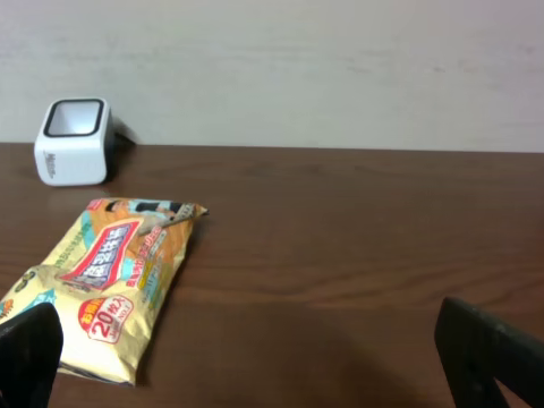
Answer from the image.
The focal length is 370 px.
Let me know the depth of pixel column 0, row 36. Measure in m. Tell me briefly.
Looks like 0.500 metres.
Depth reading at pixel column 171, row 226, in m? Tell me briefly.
It's 0.341 metres away.
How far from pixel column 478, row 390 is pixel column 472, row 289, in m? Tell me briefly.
That's roughly 0.297 metres.
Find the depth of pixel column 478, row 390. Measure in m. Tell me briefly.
Pixel column 478, row 390 sits about 0.086 metres away.
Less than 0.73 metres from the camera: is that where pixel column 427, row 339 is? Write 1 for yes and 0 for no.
1
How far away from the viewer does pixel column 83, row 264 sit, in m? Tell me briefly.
I'd say 0.296 metres.
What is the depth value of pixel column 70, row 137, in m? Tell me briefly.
Estimated at 0.446 metres.
